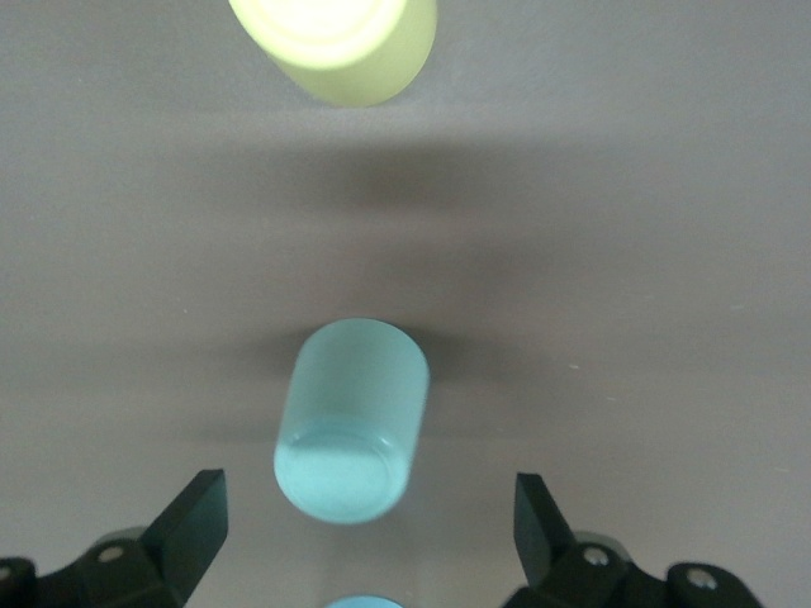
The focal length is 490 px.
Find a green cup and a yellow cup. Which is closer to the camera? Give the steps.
Green cup: at (351, 424), depth ~ 19.5 cm
Yellow cup: at (336, 38), depth ~ 14.6 cm
Comparison: 14.6 < 19.5
Closer to the camera: yellow cup
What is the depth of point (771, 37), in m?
0.214
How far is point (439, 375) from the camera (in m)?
0.278
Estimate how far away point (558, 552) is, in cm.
11.3
